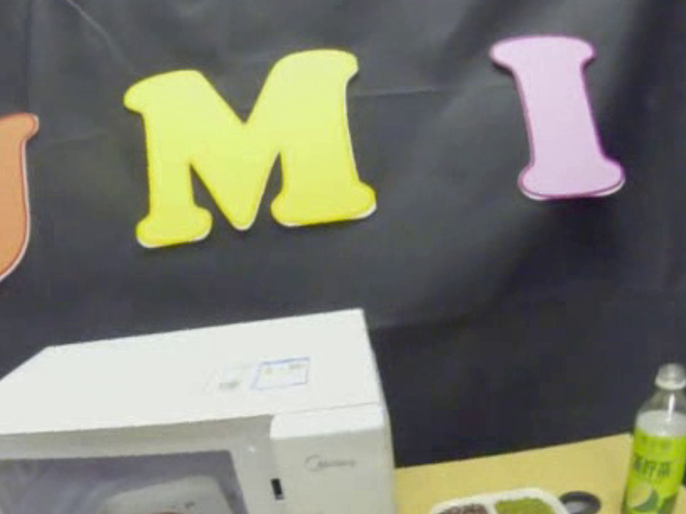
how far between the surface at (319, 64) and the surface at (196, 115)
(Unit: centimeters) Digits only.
20.4

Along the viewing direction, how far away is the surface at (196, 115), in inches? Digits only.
30.8

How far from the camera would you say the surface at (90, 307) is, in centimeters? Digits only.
77.7

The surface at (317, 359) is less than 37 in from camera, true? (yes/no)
yes

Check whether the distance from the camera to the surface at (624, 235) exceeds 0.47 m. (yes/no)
yes

